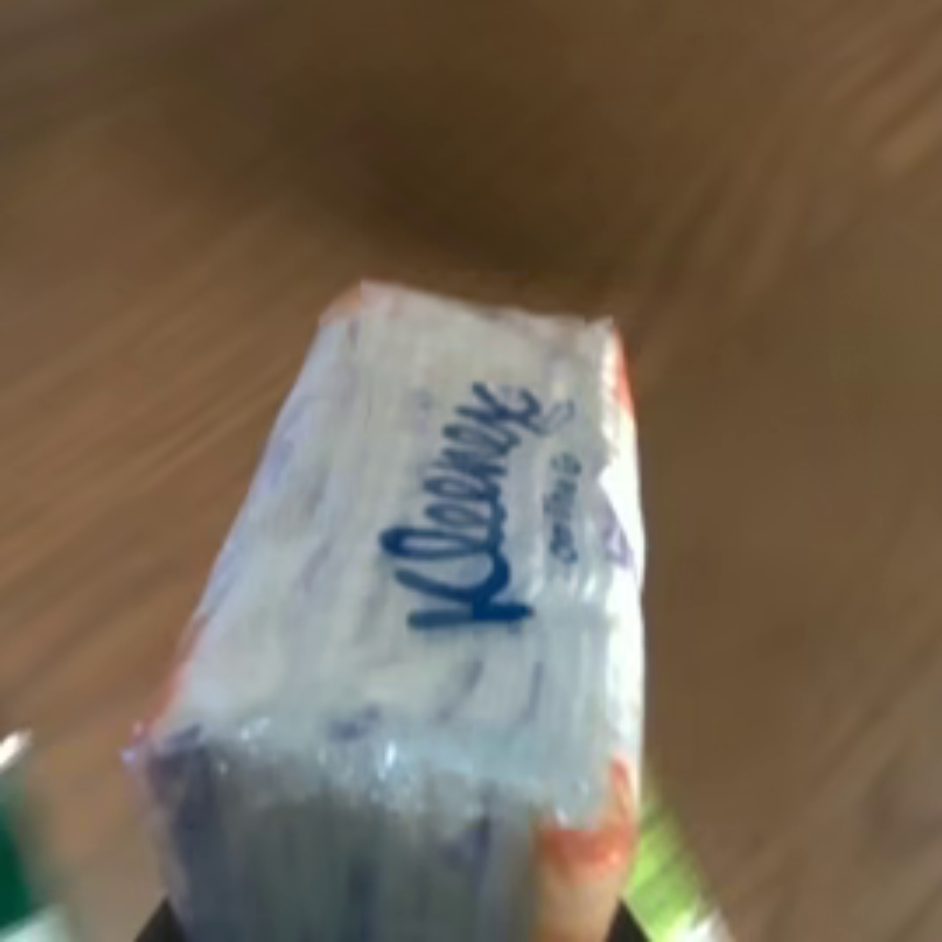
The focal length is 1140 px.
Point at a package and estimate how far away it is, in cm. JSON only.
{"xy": [386, 751], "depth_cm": 5.9}
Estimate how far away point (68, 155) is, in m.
0.37
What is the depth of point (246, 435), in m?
0.38
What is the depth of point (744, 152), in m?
0.49
